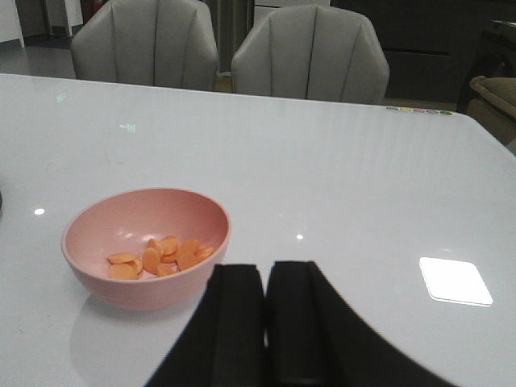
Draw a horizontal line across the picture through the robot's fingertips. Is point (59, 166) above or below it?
Point (59, 166) appears above the robot's fingertips in the picture.
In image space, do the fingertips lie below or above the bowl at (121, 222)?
The fingertips appear below the bowl at (121, 222) in the 2D image.
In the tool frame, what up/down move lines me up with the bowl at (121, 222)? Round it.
It's 9 cm down.
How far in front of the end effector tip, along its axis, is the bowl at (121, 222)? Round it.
The bowl: 24 cm.
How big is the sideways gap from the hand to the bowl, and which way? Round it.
Around 13 cm left.
